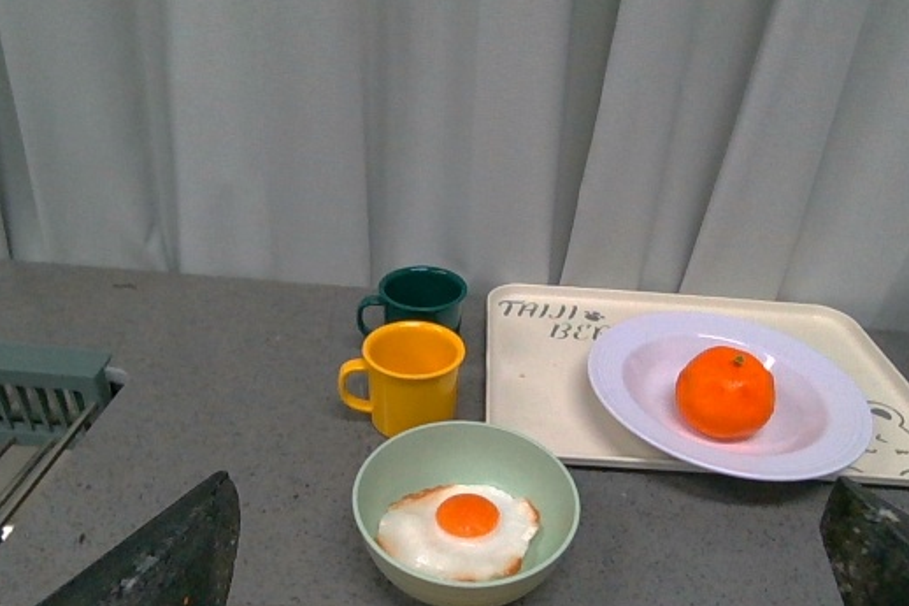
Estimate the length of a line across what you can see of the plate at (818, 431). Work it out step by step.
True span: about 22.4 cm
Edges: (593, 347), (866, 444)
Span in pixels = sqrt((866 - 593)^2 + (444 - 347)^2) = 290 px
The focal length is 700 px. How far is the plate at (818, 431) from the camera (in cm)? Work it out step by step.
Distance from the camera = focal length * true span / span in pixels = 700 * 22.4 / 290 = 54.1 cm
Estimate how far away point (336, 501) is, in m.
0.481
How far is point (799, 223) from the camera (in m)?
0.678
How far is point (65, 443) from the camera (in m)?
0.577
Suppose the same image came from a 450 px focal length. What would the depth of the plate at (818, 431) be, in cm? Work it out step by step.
Distance from the camera = focal length * true span / span in pixels = 450 * 22.4 / 290 = 34.8 cm
